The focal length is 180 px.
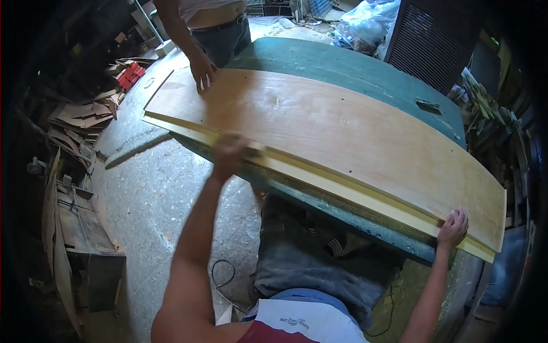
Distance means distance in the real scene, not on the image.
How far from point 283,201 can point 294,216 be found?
64mm

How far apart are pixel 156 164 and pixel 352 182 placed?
175.2 centimetres

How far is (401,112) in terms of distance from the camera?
0.448 metres

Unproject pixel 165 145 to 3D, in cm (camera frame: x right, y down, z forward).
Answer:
(-110.2, -35.5, 152.1)

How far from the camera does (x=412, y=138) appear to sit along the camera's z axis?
41.4 centimetres

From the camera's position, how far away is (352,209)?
0.434 m

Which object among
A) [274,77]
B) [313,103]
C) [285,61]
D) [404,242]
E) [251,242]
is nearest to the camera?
[404,242]

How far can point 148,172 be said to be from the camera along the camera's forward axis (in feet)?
4.830

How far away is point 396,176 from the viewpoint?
38.5 cm

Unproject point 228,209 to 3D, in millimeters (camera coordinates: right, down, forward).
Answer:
(-317, 206, 1183)

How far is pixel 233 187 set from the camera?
123.4cm

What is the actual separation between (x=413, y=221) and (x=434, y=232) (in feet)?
0.294

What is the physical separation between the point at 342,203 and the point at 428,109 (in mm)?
621

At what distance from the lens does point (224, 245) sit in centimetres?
111.5

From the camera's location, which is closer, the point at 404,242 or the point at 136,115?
the point at 404,242

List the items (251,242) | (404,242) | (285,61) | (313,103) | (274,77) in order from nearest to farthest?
(404,242) → (313,103) → (274,77) → (285,61) → (251,242)

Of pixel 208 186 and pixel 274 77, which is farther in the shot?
pixel 274 77

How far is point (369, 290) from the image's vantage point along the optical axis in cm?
41.9

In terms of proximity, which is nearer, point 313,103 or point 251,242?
point 313,103

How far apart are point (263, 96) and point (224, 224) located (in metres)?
0.894

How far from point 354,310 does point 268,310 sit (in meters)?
0.311

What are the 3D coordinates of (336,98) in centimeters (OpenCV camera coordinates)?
(20.0, -26.0, 49.4)

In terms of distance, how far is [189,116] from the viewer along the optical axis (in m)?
0.595
